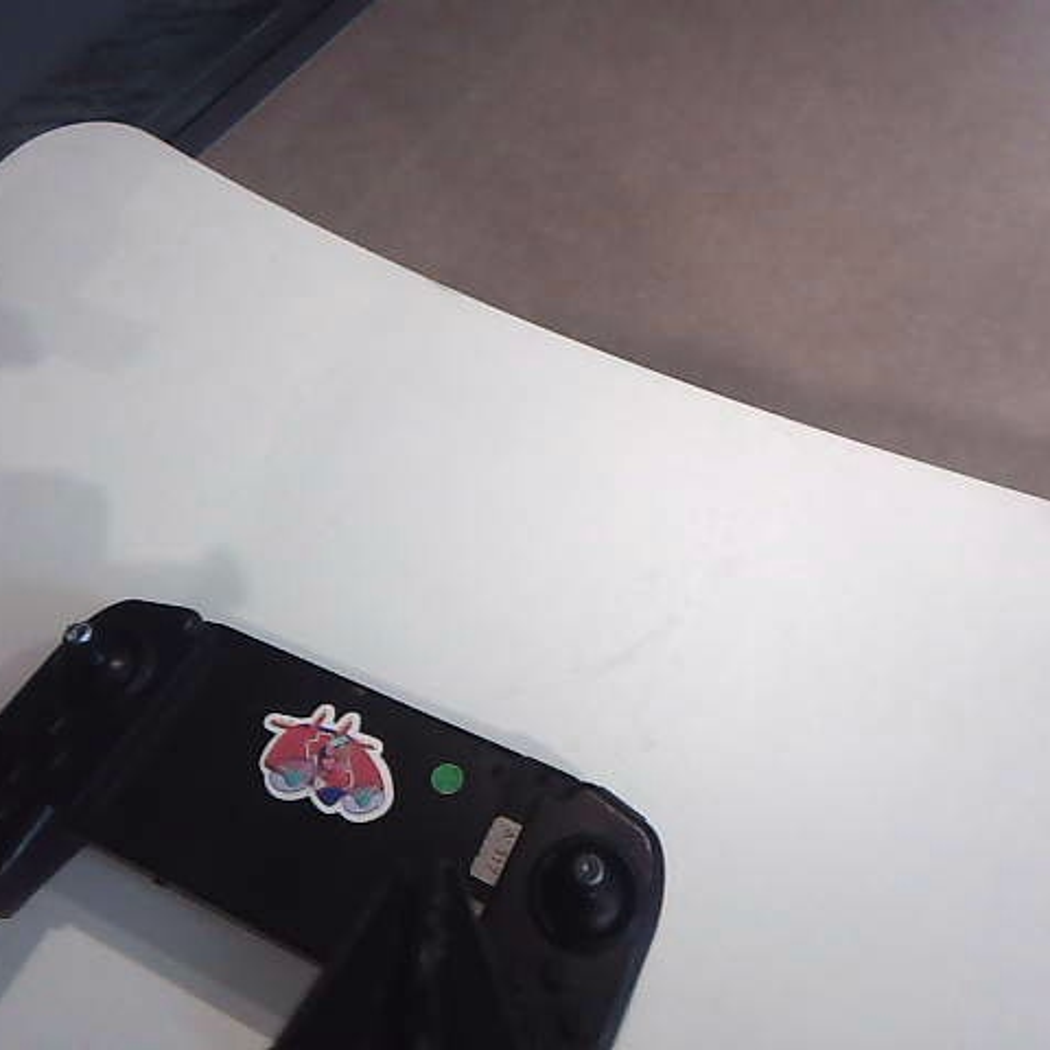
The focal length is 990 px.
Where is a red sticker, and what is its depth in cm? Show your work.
Location: (329, 760)
Edges: (268, 740), (393, 780)
Size in pixels = √((393 − 268)² + (780 − 740)²) = 131 px
Actual size ≈ 4.3 cm
Distance = focal length × actual size / size in pixels = 990 × 4.3 / 131 = 32.5 cm
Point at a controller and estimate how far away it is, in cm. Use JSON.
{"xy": [281, 812], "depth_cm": 30.5}
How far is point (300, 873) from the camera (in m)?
0.295
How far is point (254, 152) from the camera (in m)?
1.860
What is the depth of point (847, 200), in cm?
165.4
